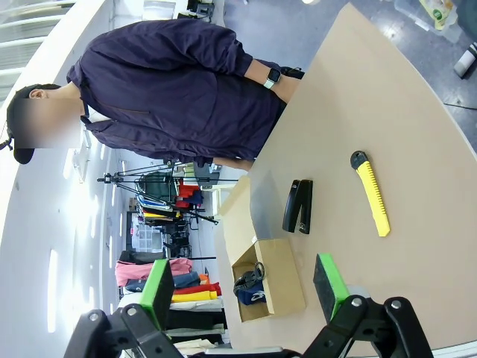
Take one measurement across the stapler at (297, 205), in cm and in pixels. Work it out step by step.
True size ≈ 5.5 cm
Opposite edges: (286, 205), (311, 207)
Size in pixels = sqrt((311 - 286)^2 + (207 - 205)^2) = 25 px
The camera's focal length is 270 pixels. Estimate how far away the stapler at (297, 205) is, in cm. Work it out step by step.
Distance from the camera = focal length * true size / size in pixels = 270 * 5.5 / 25 = 59.4 cm
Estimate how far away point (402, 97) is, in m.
0.336
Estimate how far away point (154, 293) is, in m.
0.120
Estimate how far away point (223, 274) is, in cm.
118.0
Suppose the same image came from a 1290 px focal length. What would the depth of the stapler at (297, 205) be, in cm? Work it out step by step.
Distance from the camera = focal length * true size / size in pixels = 1290 * 5.5 / 25 = 283.8 cm
